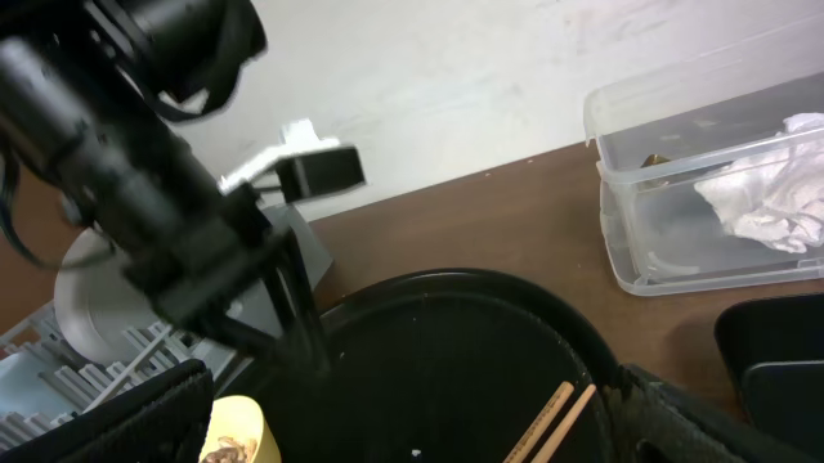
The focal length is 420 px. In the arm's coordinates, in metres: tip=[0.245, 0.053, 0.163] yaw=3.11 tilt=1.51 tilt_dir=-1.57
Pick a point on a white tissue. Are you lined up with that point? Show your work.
White tissue: pixel (762, 192)
Spot straight below the gripper: below the image
Error right in the image ≈ 0.187 m
Error up in the image ≈ 0.170 m
Image right, in the arm's axes = (cos(yaw), sin(yaw)) = (cos(3.11), sin(3.11)) = (-1.000, 0.032)
Image up, in the arm's axes = (-sin(yaw), cos(yaw)) = (-0.032, -1.000)
Move = error right × image right + error up × image up = 0.187 × (-1.000, 0.032) + 0.170 × (-0.032, -1.000) = (-0.192, -0.164) m
New position = tip + move = (0.245, 0.053) + (-0.192, -0.164) = (0.053, -0.111) m
Length of the move = √((-0.192)² + (-0.164)²) = 0.253 m
Lined up (within 0.02 m)? 0.253 ≥ 0.02, so no
